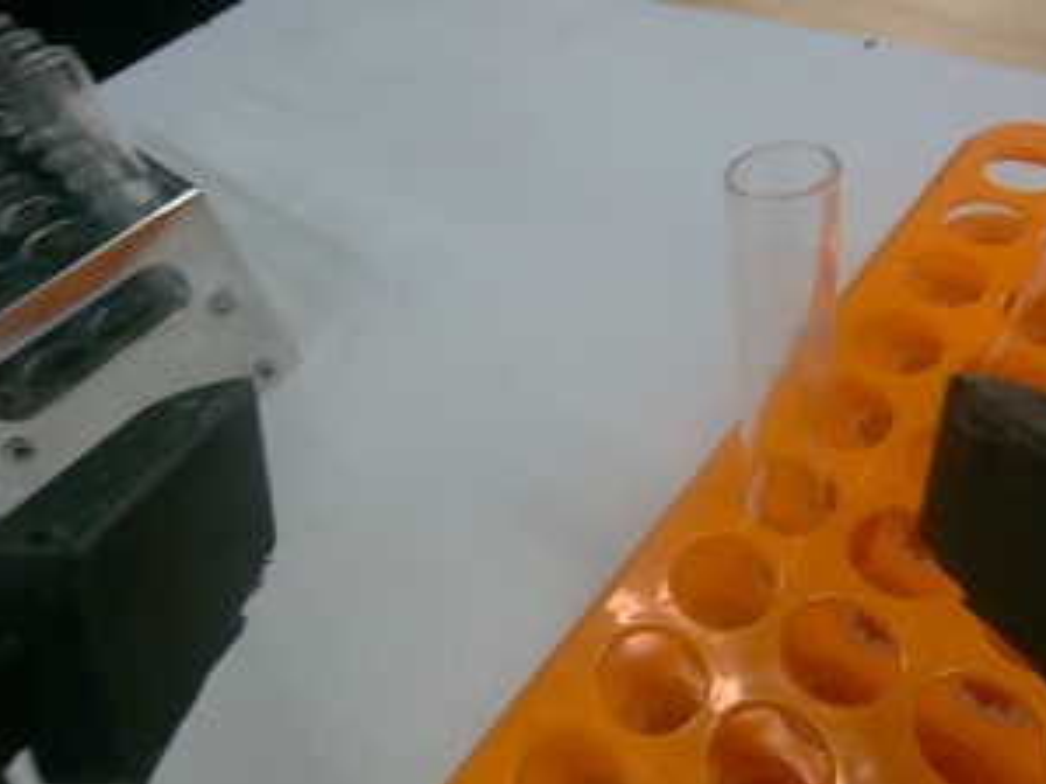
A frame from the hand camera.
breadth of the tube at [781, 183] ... 0.6 inches
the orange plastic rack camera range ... 4.9 inches
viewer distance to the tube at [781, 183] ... 4.0 inches
